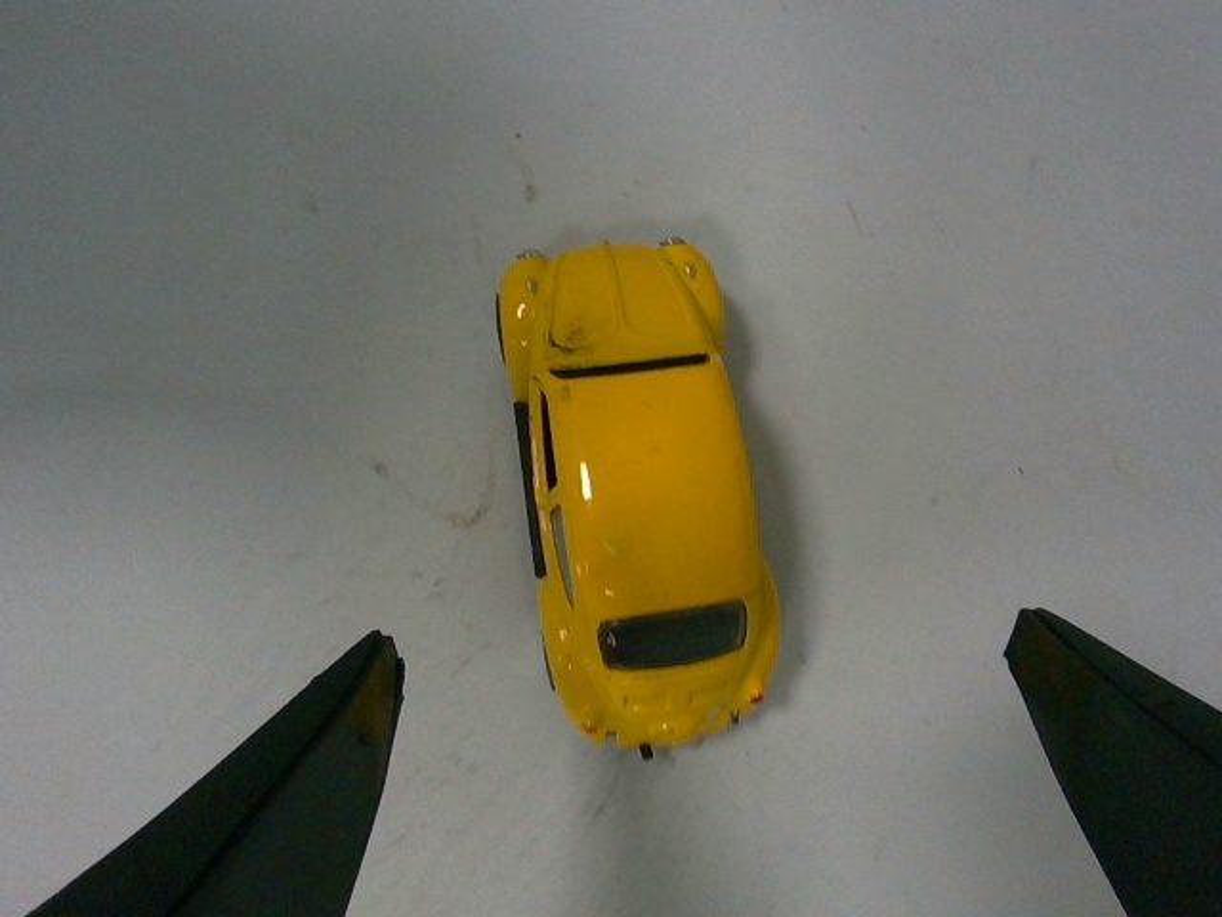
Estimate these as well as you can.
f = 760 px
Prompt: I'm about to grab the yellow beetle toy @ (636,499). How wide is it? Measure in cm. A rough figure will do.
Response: 4 centimeters

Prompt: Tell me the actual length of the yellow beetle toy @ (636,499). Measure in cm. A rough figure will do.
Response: 10 centimeters

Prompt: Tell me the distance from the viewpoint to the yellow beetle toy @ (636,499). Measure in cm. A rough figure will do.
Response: 13 centimeters

